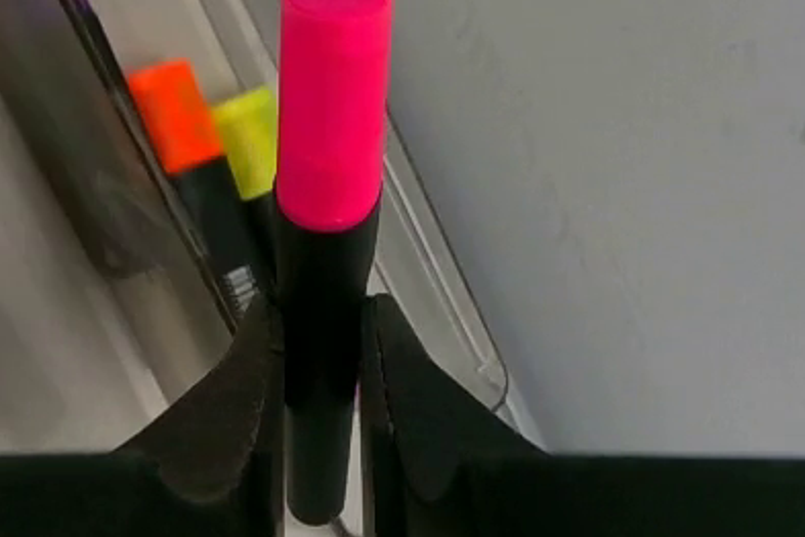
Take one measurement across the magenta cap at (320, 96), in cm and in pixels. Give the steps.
Real size ≈ 1.3 cm
Edge pixels: (280, 95), (386, 99)
Size in pixels = sqrt((386 - 280)^2 + (99 - 95)^2) = 106 px
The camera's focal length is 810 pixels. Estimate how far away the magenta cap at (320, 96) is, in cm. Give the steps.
Depth = focal length * real size / size in pixels = 810 * 1.3 / 106 = 9.9 cm
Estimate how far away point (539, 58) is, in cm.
30.8
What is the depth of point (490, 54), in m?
0.321
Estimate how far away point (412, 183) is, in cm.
34.6
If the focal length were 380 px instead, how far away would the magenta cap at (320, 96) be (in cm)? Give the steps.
Depth = focal length * real size / size in pixels = 380 * 1.3 / 106 = 4.7 cm
